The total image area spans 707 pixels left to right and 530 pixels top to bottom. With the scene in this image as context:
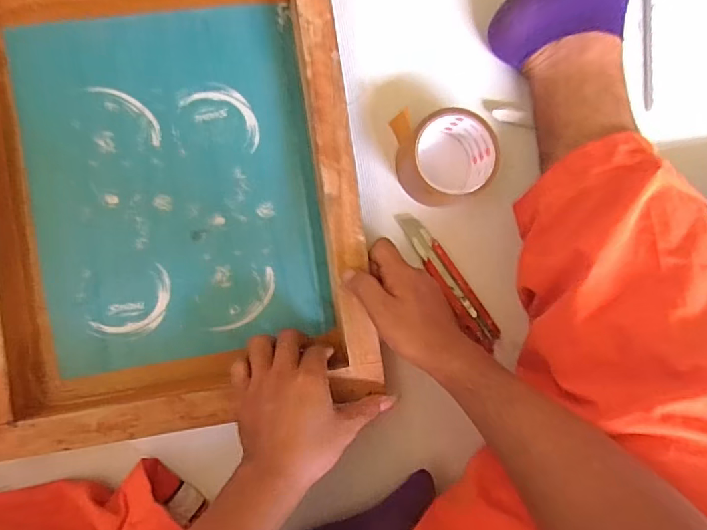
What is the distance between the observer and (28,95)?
17.20 inches

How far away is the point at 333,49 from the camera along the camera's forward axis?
0.47 metres

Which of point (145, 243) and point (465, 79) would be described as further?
point (465, 79)

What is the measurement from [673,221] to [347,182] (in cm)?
28.5

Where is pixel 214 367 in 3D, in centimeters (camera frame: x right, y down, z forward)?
(-13.8, 10.0, 46.1)

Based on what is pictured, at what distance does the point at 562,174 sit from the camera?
19.19 inches

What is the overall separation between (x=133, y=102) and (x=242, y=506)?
38.7 centimetres

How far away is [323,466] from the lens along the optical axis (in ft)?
1.30

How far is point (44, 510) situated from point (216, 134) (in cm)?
40.8

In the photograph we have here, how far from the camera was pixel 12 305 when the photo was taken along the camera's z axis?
1.366ft

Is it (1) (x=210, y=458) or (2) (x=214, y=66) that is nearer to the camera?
(2) (x=214, y=66)

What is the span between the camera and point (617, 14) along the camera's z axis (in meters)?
0.51

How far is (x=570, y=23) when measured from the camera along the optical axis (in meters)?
0.51

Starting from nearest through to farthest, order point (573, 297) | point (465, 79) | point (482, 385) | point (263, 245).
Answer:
point (482, 385), point (573, 297), point (263, 245), point (465, 79)

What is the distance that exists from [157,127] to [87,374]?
0.26 metres

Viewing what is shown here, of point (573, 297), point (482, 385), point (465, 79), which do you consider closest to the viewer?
point (482, 385)

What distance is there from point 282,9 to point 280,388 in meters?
0.38

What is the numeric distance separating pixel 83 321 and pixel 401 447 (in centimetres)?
34.7

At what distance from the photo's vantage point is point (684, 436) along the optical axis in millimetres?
381

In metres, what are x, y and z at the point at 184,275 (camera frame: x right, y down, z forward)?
(-0.172, 0.010, 0.473)

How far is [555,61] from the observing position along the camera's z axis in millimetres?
511

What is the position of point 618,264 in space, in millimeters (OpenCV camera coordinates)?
(222, 0, 437)

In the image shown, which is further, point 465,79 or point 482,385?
point 465,79
